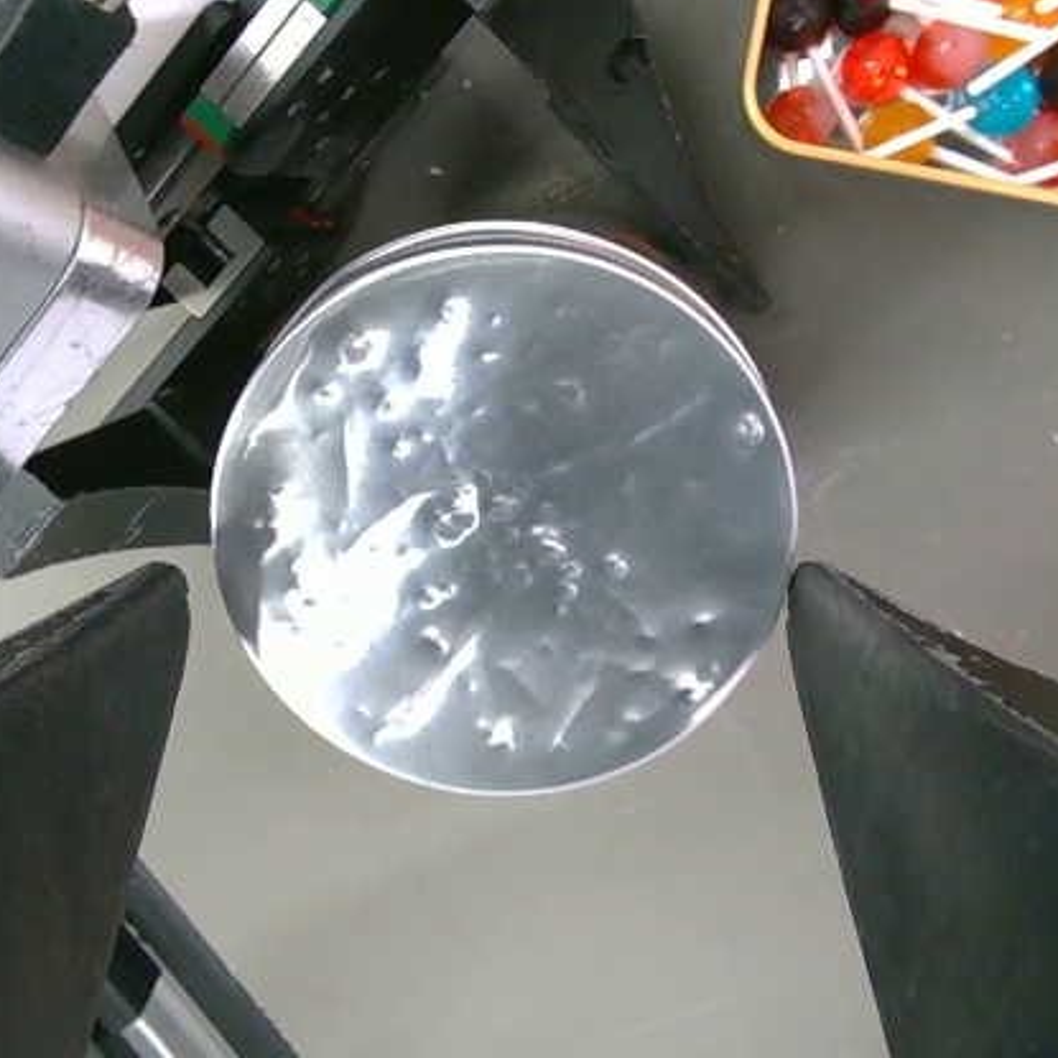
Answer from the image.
The real-world width of the metal lid is close to 8.0 centimetres.
Seen from the camera, the metal lid lies at a depth of 14.0 centimetres.
